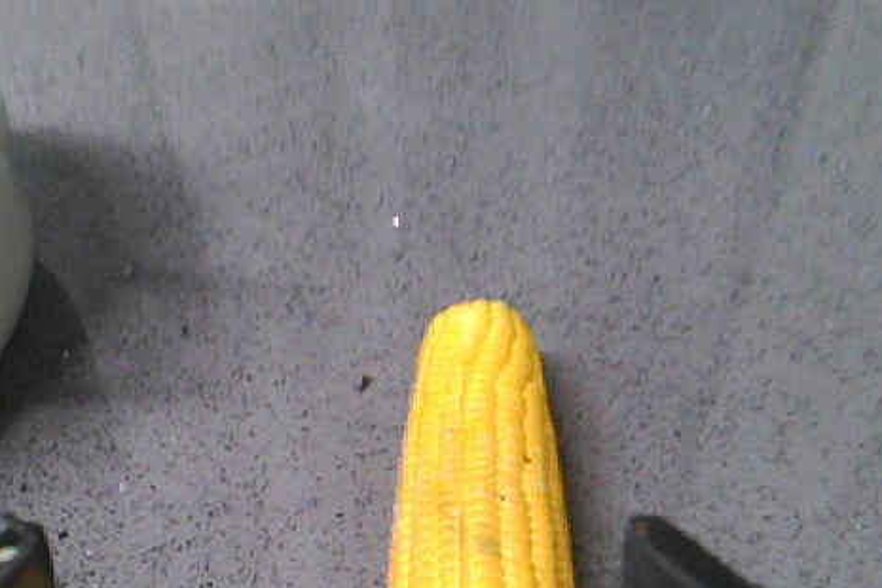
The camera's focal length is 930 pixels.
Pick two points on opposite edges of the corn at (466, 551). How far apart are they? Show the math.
Physical size ≈ 4.9 cm
Edge pixels: (391, 554), (569, 548)
Apparent size = sqrt((569 - 391)^2 + (554 - 548)^2) = 178 px
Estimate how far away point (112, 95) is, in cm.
51.2
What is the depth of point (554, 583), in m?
0.24
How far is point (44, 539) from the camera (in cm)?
9.5
